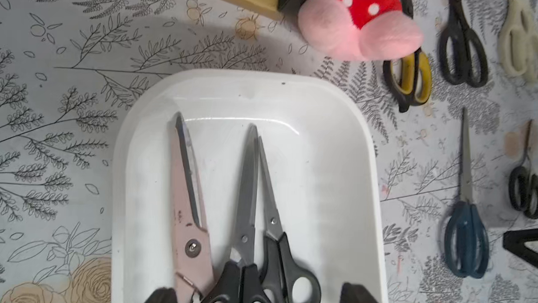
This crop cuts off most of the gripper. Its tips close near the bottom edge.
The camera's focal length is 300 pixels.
1. The blue scissors at <466, 243> — how far ahead of the fingertips along the approach axis? [cm]
17.2 cm
2. Determine the left-right offset of the blue scissors at <466, 243> from the fingertips. [cm]
right: 22.5 cm
3. how far the top black scissors at <247, 219> from gripper fingers
[cm]
13.5 cm
